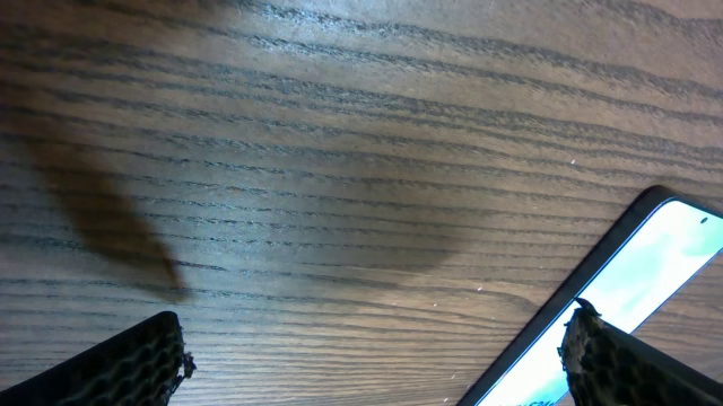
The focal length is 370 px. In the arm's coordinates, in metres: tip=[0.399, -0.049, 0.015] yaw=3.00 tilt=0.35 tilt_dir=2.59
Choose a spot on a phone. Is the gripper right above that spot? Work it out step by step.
Phone: pixel (661, 243)
Going straight down, the gripper lands at: (335, 269)
Offset right in the picture ≈ 0.141 m
Offset up in the picture ≈ -0.019 m (measured in the arm's xy plane; from this camera angle, the point appears above the landing spot)
Picture right, in the arm's axes = (cos(yaw), sin(yaw)) = (cos(3.00), sin(3.00)) = (-0.990, 0.141)
Picture up, in the arm's axes = (-sin(yaw), cos(yaw)) = (-0.141, -0.990)
Move = offset right × picture right + offset up × picture up = 0.141 × (-0.990, 0.141) + (-0.019) × (-0.141, -0.990) = (-0.137, 0.039) m
Target = tip + move = (0.399, -0.049) + (-0.137, 0.039) = (0.262, -0.010) m
Distance to move = √((-0.137)² + 0.039²) = 0.142 m
Lined up (within 0.02 m)? 0.142 ≥ 0.02, so no
